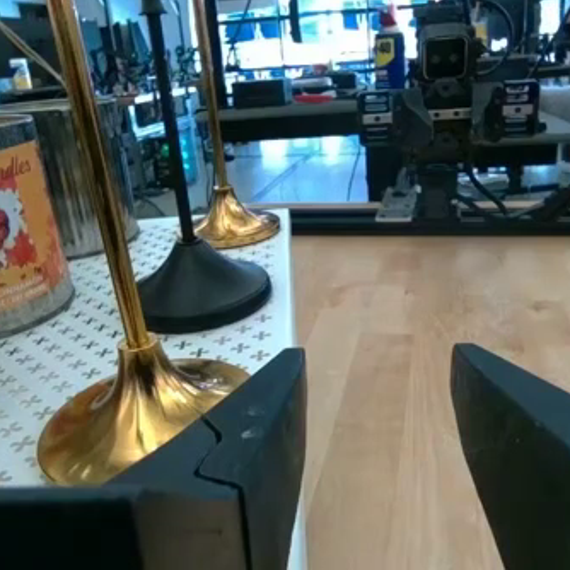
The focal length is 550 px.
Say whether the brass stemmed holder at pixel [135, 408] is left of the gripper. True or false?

true

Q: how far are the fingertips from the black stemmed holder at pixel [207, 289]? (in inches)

Something like 5.7 inches.

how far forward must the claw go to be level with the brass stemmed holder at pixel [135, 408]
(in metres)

0.030 metres ahead.

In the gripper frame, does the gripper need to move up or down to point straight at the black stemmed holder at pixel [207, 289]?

To aim directly at the black stemmed holder at pixel [207, 289], the end effector must shift, in its own frame, down.

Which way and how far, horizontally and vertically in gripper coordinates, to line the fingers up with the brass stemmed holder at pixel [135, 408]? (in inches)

It's 2.4 inches to the left and 1.2 inches down.

